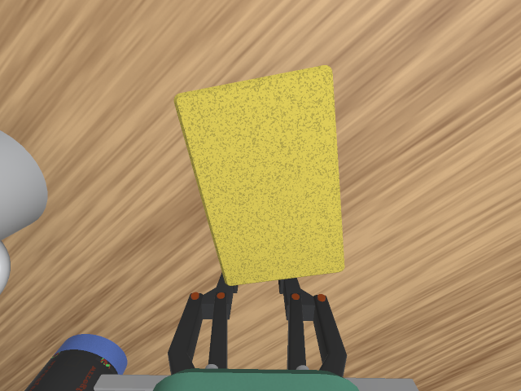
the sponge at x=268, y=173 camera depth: 12.5 cm.
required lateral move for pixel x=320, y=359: Right.
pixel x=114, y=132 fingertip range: 13.4 cm.
